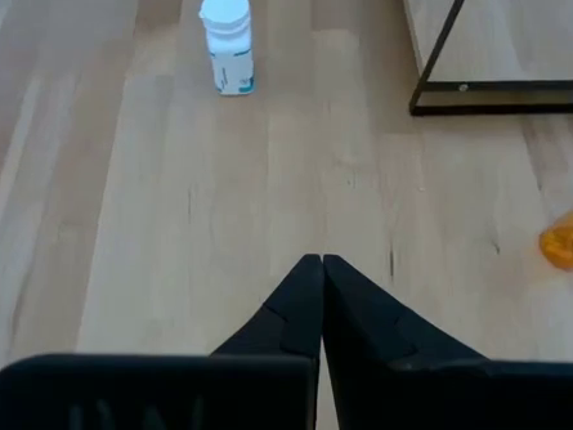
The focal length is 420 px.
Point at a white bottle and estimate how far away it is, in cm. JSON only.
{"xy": [225, 7], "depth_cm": 33.5}
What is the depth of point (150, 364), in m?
0.04
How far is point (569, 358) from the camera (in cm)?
30.4
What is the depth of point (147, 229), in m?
0.34
